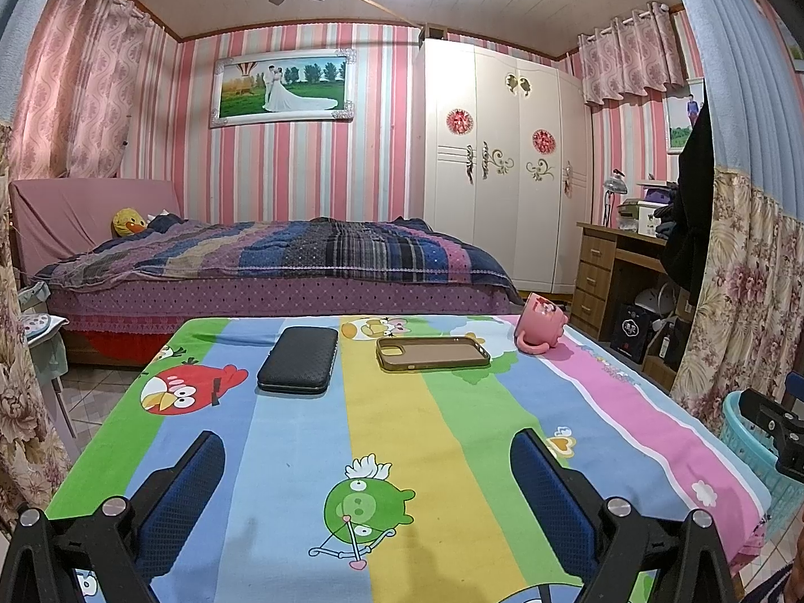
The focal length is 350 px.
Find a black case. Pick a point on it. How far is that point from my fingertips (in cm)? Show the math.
Where the fingertips would meet: pixel (364, 427), depth ≈ 13.1 cm
Black case: pixel (297, 366), depth ≈ 40.5 cm
Ahead = object depth - fingertip depth = 40.5 - 13.1 = 27.4 cm
Right of the fingertips ≈ -7.9 cm
Down from the fingertips ≈ 0.0 cm
Straight-line distance = √(ahead² + right² + down²) = √(27.4² + (-7.9)² + 0.0²) = 28.5 cm
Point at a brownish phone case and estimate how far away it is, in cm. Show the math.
Position in the image: (420, 353)
Edges: (376, 354), (487, 353)
Size in the image = √((487 - 376)² + (354 - 353)²) = 111 px
Actual size ≈ 15.7 cm
Depth = focal length · actual size / size in the image = 350 · 15.7 / 111 = 49.5 cm
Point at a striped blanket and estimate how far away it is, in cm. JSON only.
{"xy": [401, 251], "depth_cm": 125.1}
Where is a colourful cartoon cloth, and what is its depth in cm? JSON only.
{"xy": [366, 549], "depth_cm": 19.6}
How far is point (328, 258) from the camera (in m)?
1.22
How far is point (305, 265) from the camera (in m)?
1.21
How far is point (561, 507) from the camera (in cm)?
7.1
